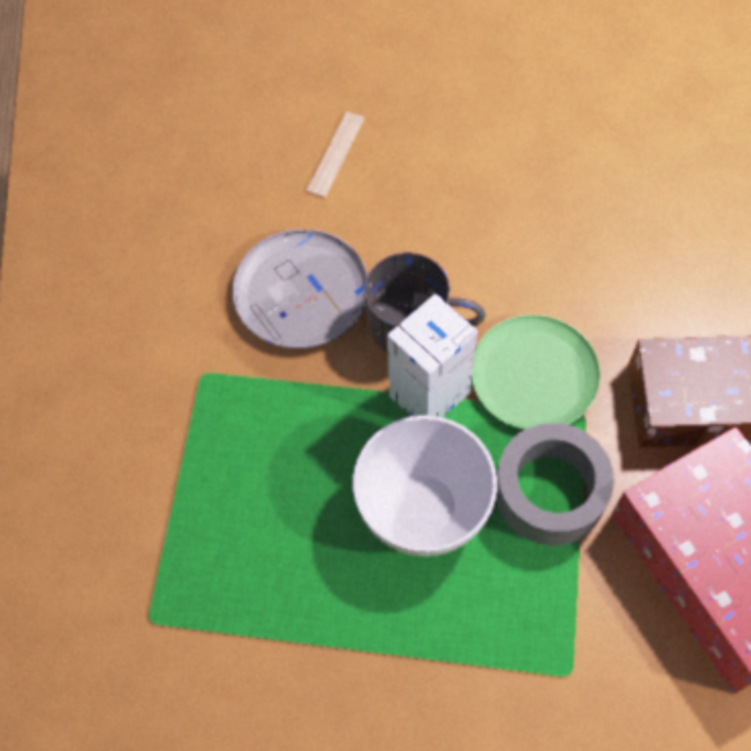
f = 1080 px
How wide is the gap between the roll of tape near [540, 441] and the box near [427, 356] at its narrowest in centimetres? 8 cm.
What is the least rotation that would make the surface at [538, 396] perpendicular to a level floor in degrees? 90°.
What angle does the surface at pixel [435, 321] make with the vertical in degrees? 90°.
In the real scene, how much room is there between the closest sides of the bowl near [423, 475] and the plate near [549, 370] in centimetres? 6 cm.
